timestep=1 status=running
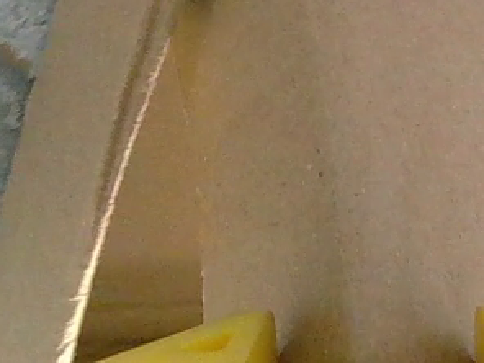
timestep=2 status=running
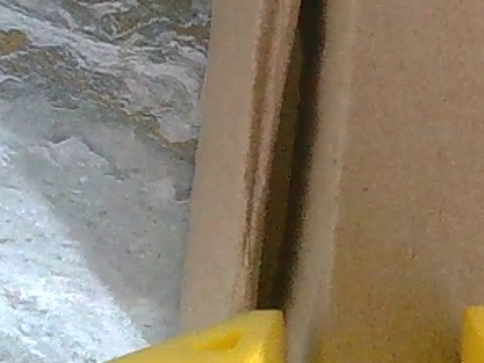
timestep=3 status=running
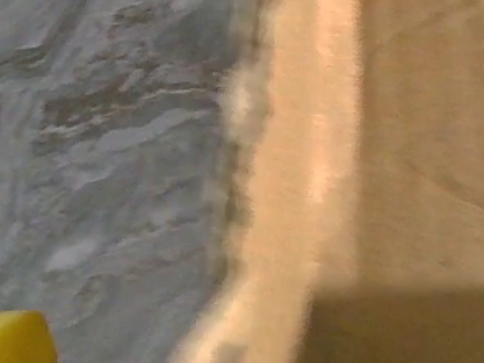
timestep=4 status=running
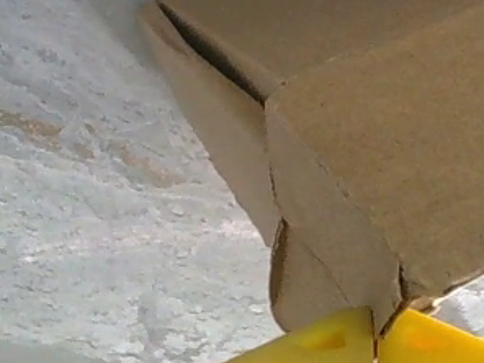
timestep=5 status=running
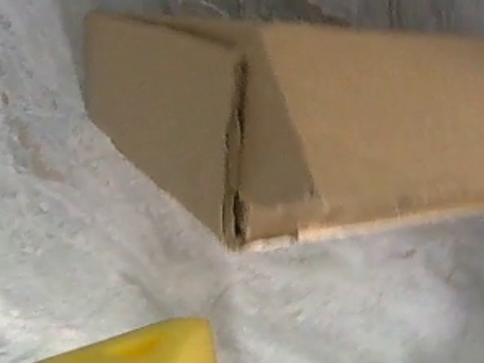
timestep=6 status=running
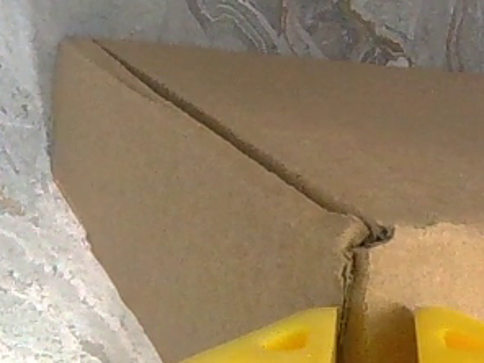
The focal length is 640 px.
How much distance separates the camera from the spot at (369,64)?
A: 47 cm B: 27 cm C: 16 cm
B
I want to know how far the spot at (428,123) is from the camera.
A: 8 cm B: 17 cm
B
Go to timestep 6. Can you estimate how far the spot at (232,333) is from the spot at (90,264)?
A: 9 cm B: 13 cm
B
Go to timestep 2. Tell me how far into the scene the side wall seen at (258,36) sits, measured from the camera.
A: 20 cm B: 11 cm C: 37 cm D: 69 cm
B
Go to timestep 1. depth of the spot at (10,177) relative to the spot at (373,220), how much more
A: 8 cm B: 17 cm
A
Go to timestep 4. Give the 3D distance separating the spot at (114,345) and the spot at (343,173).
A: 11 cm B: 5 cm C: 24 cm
C
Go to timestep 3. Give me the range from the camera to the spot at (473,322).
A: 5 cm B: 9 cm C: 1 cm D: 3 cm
B
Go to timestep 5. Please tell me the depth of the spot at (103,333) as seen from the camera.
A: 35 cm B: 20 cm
A
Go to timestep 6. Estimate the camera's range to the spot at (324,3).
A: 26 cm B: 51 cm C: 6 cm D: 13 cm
A
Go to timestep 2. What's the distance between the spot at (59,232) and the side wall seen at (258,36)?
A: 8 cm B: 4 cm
A
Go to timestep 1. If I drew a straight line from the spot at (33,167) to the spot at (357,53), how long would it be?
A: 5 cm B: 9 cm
B
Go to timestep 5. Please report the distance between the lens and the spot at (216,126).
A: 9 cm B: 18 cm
B
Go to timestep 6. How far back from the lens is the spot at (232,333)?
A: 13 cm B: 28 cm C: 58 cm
A
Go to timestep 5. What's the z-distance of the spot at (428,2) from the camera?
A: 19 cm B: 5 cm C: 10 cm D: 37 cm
D
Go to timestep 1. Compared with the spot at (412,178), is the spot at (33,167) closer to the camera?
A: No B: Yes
A
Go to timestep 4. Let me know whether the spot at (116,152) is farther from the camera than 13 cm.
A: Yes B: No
A
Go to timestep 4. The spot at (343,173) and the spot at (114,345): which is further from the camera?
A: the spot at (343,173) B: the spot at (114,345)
B
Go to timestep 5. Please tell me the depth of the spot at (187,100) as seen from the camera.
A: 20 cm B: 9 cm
A
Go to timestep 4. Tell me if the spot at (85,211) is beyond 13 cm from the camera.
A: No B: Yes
B
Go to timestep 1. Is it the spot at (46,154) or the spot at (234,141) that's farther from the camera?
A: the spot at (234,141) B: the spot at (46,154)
B
